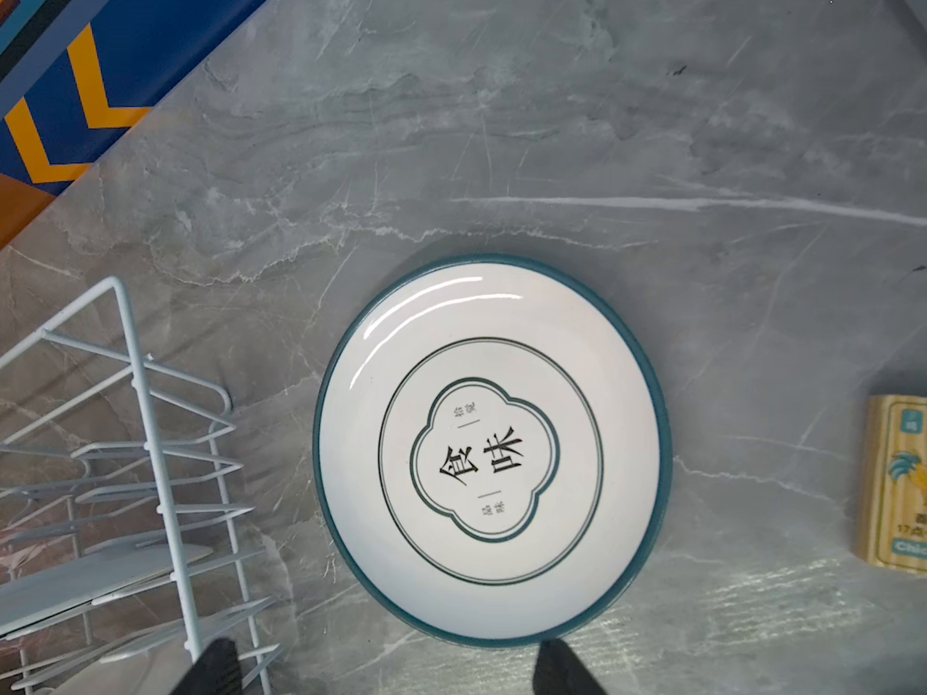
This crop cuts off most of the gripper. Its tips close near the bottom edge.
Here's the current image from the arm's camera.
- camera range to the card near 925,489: 17.6cm
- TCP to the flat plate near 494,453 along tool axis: 14.5cm
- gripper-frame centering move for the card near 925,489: right by 19.2cm; down by 2.4cm
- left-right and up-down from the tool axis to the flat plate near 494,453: right by 5.2cm; down by 5.4cm
